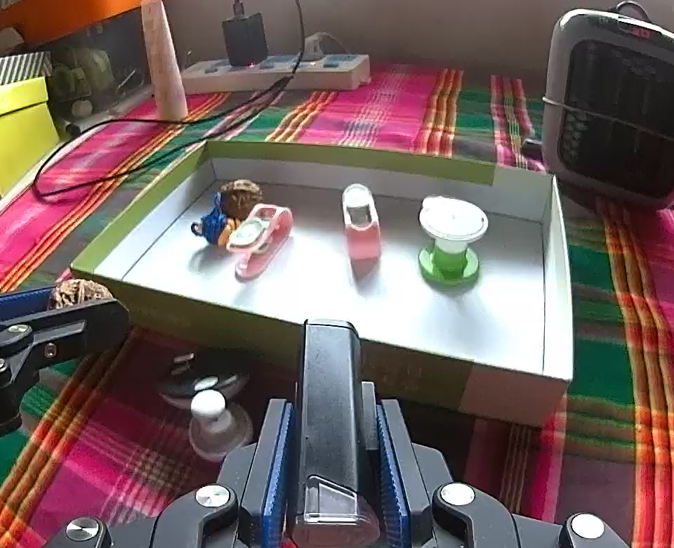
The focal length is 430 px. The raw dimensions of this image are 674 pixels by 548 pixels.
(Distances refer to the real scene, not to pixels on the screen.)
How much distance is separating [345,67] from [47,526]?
0.485 metres

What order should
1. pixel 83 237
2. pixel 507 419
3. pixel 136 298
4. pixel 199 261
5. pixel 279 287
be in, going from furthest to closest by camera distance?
pixel 83 237, pixel 199 261, pixel 279 287, pixel 136 298, pixel 507 419

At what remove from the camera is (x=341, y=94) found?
1.461 feet

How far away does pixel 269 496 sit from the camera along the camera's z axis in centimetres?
7.8

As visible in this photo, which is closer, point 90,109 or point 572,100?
point 572,100

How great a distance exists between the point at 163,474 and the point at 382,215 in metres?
0.191

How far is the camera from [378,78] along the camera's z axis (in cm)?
48.7

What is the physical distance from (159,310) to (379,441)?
0.433 ft

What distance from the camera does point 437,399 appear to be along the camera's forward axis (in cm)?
16.5

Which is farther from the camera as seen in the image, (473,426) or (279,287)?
(279,287)

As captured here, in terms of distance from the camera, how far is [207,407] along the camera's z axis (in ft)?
0.469

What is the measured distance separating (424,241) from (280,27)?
1.672 ft

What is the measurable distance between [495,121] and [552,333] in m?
0.272

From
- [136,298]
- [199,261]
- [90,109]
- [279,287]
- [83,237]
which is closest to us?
[136,298]

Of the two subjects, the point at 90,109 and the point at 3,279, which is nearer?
the point at 3,279

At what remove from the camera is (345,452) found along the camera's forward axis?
0.315 ft

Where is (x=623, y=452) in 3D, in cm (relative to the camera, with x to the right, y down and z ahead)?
(12.1, 7.2, 14.1)

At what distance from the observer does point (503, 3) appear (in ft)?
1.547

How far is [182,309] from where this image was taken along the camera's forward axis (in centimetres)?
18.2

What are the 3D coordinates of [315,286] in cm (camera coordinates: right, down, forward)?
(-1.1, 0.6, 22.6)

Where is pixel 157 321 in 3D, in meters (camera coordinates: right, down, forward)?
(-0.088, 0.022, 0.197)

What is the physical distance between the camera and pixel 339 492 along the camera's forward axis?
88mm

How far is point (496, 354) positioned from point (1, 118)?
536 mm
